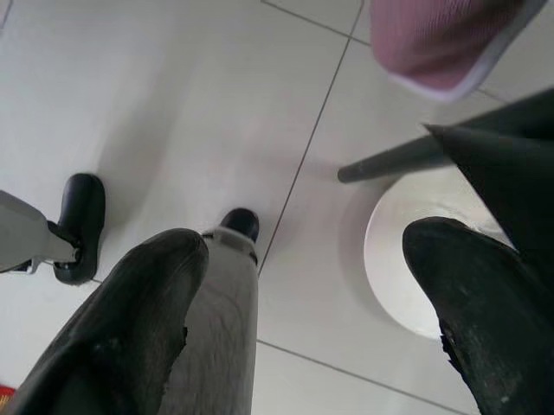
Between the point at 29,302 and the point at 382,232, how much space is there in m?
0.632

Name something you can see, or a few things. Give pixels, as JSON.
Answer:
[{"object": "fan", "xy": [388, 258]}]

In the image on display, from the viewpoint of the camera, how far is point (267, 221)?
0.632 metres

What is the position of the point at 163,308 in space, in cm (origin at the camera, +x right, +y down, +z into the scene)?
(-2.3, 2.1, 7.1)

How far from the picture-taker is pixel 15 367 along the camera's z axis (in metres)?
0.612

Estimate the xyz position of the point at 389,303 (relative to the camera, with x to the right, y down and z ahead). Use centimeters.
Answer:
(19.6, 17.5, 61.5)

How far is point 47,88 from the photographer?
605mm

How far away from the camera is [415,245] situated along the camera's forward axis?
0.319ft

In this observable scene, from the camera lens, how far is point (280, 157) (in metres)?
0.626

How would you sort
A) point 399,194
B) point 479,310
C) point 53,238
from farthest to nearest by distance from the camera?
point 399,194, point 53,238, point 479,310

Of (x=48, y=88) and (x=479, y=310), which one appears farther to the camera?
(x=48, y=88)

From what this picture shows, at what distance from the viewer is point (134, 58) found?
1.989ft

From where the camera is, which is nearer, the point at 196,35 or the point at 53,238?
the point at 53,238

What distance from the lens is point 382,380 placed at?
651mm

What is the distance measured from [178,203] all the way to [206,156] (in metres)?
0.096

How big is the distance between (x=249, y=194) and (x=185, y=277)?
54.6cm

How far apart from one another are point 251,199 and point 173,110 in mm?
207

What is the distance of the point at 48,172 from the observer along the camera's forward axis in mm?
612
